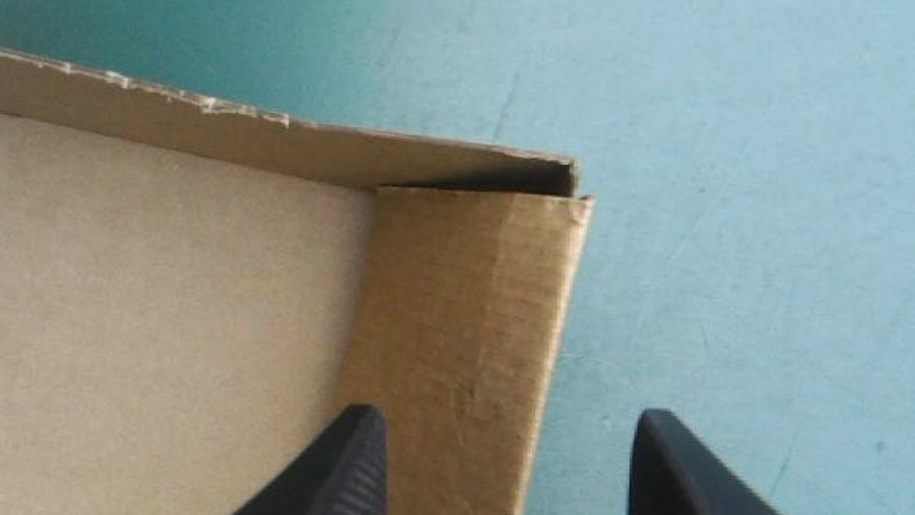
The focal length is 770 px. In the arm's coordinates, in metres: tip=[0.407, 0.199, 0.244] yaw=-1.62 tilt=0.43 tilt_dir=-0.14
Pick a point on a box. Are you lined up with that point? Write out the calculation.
Box: pixel (471, 325)
Going straight down, the gripper lands at: (493, 409)
Gap right in the picture ≈ -0.006 m
Gap up in the picture ≈ 0.020 m
Picture right, in the arm's axes = (cos(yaw), sin(yaw)) = (cos(-1.62), sin(-1.62)) = (-0.049, -0.999)
Picture up, in the arm's axes = (-sin(yaw), cos(yaw)) = (0.999, -0.049)
Move = gap right * picture right + gap up * picture up = -0.006 * (-0.049, -0.999) + 0.020 * (0.999, -0.049) = (0.020, 0.005) m
New position = tip + move = (0.407, 0.199) + (0.020, 0.005) = (0.427, 0.204) m
Distance to move = sqrt(0.020^2 + 0.005^2) = 0.021 m
Lined up (within 0.02 m)? 0.021 >= 0.02, so no
